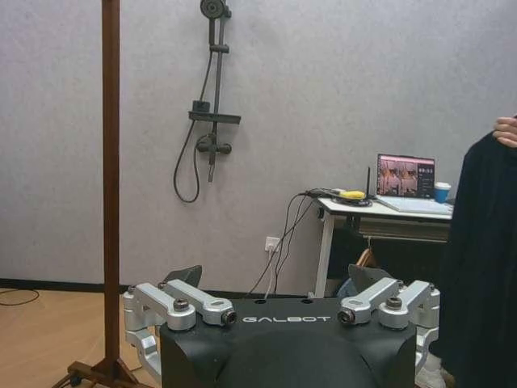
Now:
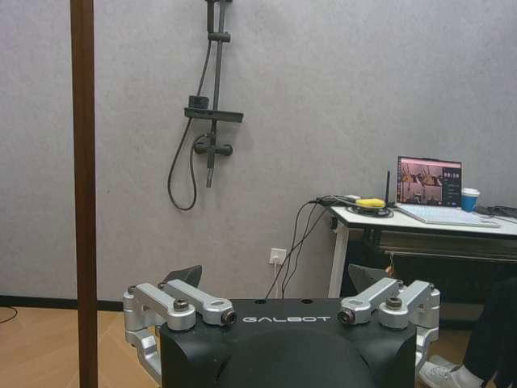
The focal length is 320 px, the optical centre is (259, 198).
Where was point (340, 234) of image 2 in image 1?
[327, 223]
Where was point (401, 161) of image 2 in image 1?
[381, 158]
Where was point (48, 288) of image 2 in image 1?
[66, 273]
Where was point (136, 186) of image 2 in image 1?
[145, 181]
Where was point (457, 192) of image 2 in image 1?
[430, 186]
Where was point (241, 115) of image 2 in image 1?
[239, 117]
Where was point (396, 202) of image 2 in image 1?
[376, 194]
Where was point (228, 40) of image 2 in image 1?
[227, 51]
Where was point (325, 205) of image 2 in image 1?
[313, 197]
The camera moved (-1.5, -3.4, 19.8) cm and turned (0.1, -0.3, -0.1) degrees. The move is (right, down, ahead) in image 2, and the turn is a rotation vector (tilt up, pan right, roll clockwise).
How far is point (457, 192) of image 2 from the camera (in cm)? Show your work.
In image 1: (430, 186)
Lens distortion: small
Corrected for the turn = (430, 186) rotated by (-0.1, 0.3, 0.1) degrees = (432, 187)
Shift in x = 432 - 457 = -25 px
Pixels from centre = 432 - 259 = 173 px
Depth = (focal length · move right - pixels from centre · move ahead) / shift = (320 · (-1.5) - 173 · 19.8) / (-25) = (-480 - 3425.4) / (-25) = -3905.4 / (-25) = 156.2 cm
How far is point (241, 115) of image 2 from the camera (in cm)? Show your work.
In image 1: (239, 117)
Lens distortion: small
Corrected for the turn = (239, 117) rotated by (-0.1, 0.3, 0.1) degrees = (241, 118)
Shift in y = 118 - 115 = 3 px, too small to triangulate
Depth by eye ≈ 151.3 cm
